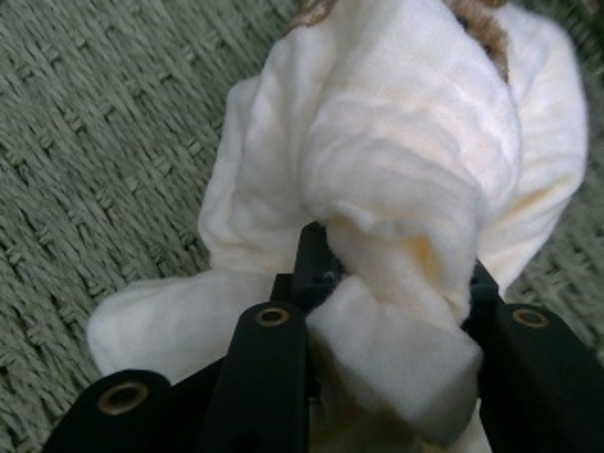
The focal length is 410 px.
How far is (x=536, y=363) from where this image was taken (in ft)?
0.189

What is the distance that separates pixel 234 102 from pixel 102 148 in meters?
0.049

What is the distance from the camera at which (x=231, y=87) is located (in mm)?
135

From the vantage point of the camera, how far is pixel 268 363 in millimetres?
62

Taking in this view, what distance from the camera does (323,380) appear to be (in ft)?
0.249

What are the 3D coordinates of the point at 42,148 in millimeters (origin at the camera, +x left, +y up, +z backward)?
(82, 25, -137)

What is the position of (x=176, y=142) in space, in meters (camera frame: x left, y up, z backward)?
(0.039, 0.027, -0.134)

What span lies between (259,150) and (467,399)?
72 mm

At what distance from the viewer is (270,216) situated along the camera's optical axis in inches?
4.35

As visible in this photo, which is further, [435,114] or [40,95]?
[40,95]

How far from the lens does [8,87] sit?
0.460 ft

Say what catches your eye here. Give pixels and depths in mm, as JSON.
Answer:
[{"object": "cloth", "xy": [393, 189], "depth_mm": 78}]

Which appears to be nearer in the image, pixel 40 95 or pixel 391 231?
pixel 391 231

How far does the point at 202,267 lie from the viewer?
110 mm

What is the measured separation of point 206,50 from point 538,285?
0.426 ft

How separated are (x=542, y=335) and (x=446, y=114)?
0.045m

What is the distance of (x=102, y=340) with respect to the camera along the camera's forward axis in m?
0.098

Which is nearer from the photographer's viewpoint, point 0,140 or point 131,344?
point 131,344
